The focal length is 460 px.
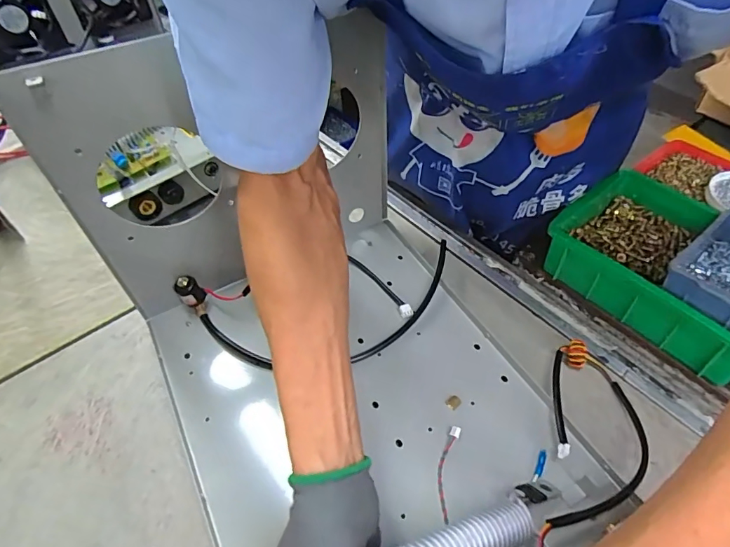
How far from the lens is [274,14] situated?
267mm

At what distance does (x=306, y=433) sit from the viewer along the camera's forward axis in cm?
33.4

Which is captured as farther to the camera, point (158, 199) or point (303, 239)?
point (158, 199)

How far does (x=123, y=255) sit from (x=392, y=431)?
0.32 meters

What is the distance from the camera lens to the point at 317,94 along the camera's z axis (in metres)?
0.33

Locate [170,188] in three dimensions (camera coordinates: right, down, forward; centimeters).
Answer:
(-26.6, -11.7, 64.3)

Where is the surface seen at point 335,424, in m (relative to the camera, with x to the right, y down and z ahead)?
(-0.021, 0.109, 0.341)

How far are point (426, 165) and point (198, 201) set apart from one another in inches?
13.91

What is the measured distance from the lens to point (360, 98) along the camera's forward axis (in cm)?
50.1

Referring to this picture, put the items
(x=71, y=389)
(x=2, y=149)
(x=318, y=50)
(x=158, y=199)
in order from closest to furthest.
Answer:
(x=318, y=50)
(x=71, y=389)
(x=158, y=199)
(x=2, y=149)

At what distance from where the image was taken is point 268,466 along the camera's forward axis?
0.47 m

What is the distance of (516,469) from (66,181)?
1.533 feet

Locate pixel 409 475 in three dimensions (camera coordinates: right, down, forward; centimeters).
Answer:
(4.2, 18.6, 43.0)

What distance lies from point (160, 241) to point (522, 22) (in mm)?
420

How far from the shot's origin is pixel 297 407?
13.45 inches

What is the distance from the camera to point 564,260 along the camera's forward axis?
1.778 feet

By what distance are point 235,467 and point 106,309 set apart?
287 mm

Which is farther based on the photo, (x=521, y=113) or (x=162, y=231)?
(x=162, y=231)

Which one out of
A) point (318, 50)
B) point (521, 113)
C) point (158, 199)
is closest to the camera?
point (318, 50)

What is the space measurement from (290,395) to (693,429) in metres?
0.40

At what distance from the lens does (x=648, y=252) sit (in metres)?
0.55

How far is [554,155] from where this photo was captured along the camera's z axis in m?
0.49
